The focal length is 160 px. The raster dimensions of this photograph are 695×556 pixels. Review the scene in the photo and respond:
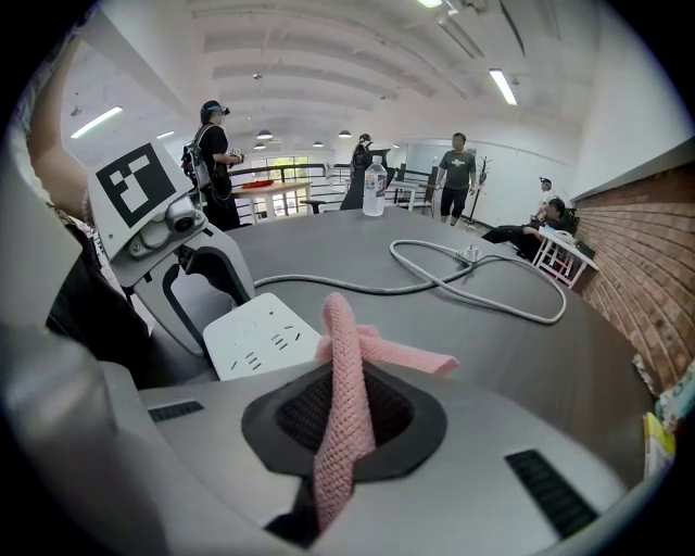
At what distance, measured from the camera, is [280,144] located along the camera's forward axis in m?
4.038

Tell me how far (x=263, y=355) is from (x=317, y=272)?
16.7cm

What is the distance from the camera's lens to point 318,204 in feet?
4.760

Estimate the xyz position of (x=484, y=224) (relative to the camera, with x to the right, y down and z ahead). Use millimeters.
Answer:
(3855, -1472, 3777)

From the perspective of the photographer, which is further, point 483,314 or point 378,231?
point 378,231

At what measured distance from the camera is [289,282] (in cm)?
23.7

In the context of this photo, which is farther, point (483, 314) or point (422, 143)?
point (422, 143)

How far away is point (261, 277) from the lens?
24.6cm

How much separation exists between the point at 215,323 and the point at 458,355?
9.90 inches

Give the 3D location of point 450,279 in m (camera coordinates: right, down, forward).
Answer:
(0.171, 0.007, 0.254)

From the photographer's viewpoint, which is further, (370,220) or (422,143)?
(422,143)

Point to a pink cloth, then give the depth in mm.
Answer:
(345,390), 72 mm

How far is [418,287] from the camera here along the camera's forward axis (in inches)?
9.02

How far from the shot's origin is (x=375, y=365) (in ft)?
0.289

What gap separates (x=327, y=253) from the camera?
0.319m

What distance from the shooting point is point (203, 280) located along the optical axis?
0.751ft

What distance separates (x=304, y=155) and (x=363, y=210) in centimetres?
538.6

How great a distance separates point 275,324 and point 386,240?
31.7cm
